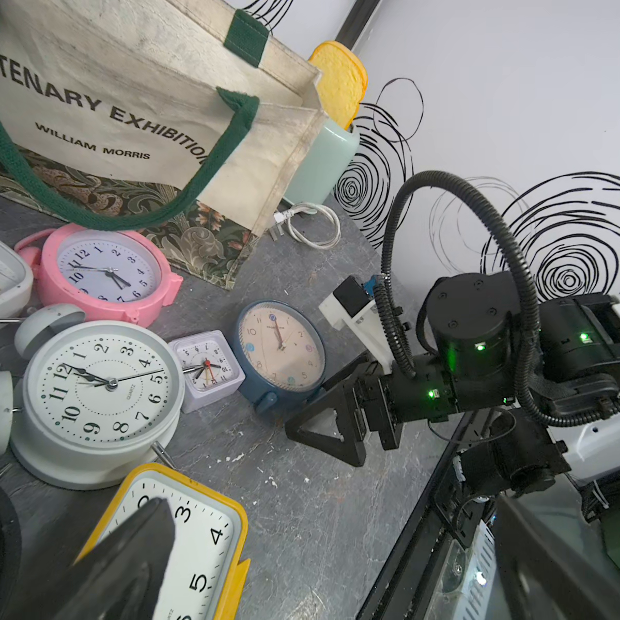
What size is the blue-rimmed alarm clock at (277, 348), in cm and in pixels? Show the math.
Real span ≈ 12.3 cm
Edges: (269, 300), (287, 401)
Span in pixels = √((287 − 269)² + (401 − 300)²) = 103 px
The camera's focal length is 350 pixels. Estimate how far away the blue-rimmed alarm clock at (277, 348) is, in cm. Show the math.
Distance = focal length × real span / span in pixels = 350 × 12.3 / 103 = 41.8 cm
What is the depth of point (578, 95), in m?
0.585
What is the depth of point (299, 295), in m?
0.536
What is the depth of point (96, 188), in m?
0.341
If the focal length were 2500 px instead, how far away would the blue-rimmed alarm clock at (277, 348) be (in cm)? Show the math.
Distance = focal length × real span / span in pixels = 2500 × 12.3 / 103 = 298.5 cm
